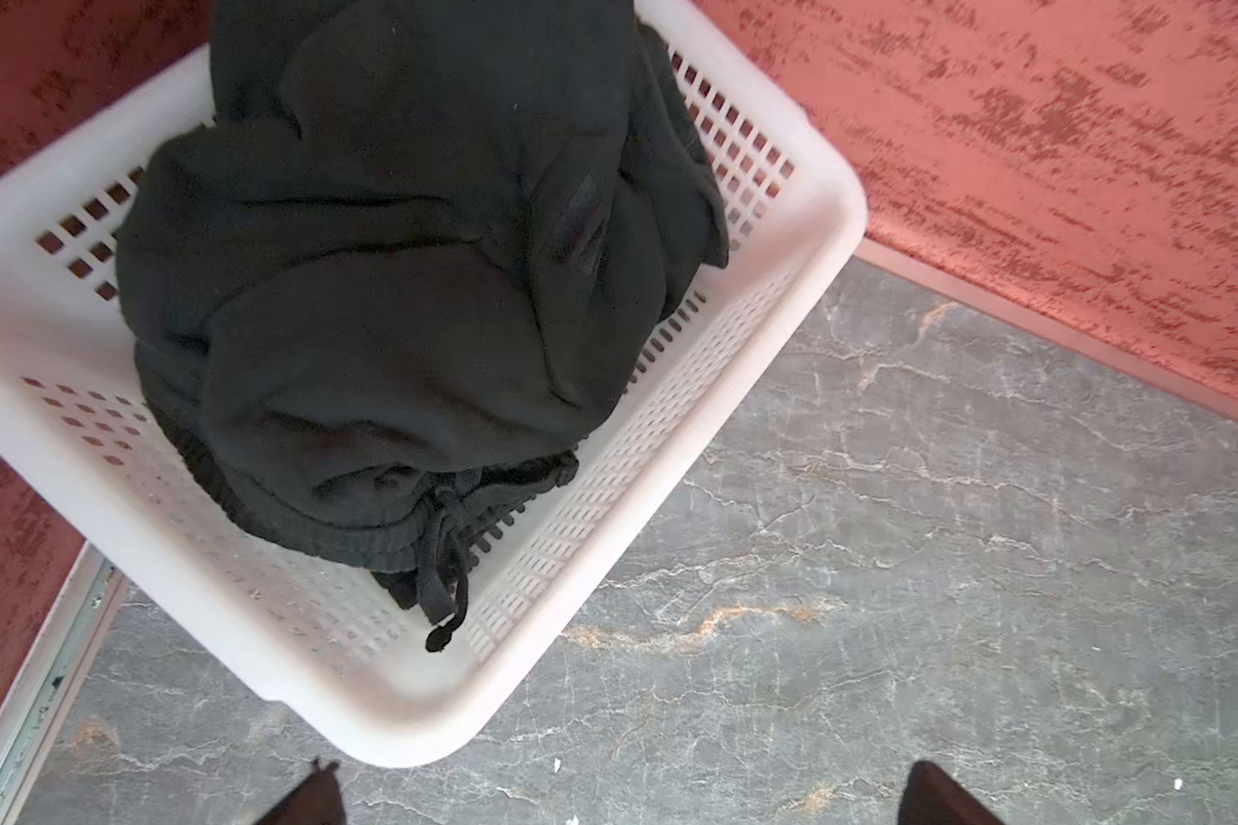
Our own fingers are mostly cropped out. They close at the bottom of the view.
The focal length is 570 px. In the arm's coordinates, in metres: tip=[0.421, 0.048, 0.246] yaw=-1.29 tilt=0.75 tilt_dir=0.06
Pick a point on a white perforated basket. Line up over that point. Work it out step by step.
White perforated basket: pixel (12, 323)
Spot straight below the gripper: (533, 686)
Gap right in the image ≈ -0.214 m
Gap up in the image ≈ 0.138 m
Image right, in the arm's axes = (cos(yaw), sin(yaw)) = (cos(-1.29), sin(-1.29)) = (0.277, -0.961)
Image up, in the arm's axes = (-sin(yaw), cos(yaw)) = (0.961, 0.277)
Move = gap right × image right + gap up × image up = -0.214 × (0.277, -0.961) + 0.138 × (0.961, 0.277) = (0.073, 0.244) m
New position = tip + move = (0.421, 0.048) + (0.073, 0.244) = (0.494, 0.292) m
Distance to move = √(0.073² + 0.244²) = 0.255 m
Already lined up (within 0.02 m)? 0.255 ≥ 0.02, so no
